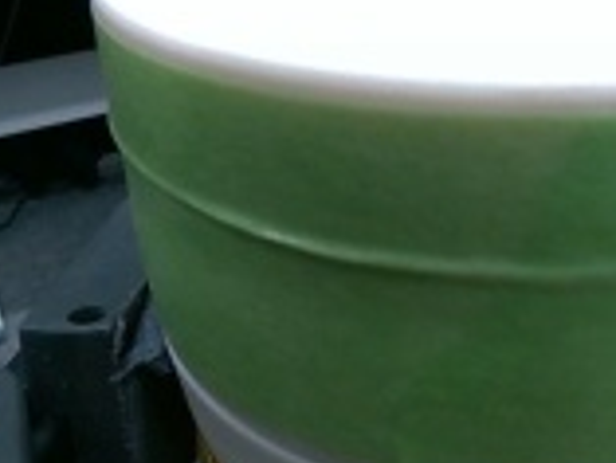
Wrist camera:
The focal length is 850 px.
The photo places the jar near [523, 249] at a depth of 5.1cm.
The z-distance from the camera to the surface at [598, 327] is 5.4cm.
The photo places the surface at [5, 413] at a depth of 7.5cm.
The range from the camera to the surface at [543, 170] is 4.9cm.
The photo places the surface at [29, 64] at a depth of 165.2cm.
